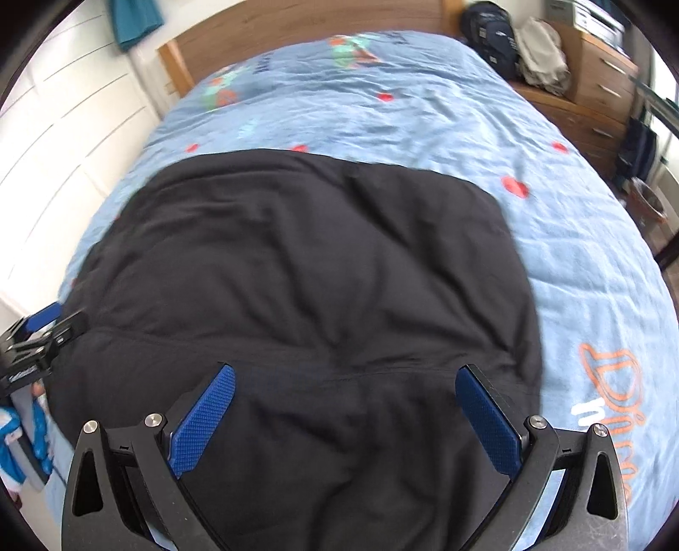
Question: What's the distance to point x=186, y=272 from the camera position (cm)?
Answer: About 14.8 cm from the camera.

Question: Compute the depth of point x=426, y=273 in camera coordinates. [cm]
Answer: The camera is 15.7 cm from point x=426, y=273.

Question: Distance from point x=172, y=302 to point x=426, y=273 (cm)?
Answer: 16.1 cm

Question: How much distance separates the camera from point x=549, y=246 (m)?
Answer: Around 0.225 m.

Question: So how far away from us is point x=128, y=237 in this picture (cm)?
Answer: Looks like 15.8 cm.

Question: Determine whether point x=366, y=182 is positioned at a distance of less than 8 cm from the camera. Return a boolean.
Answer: false

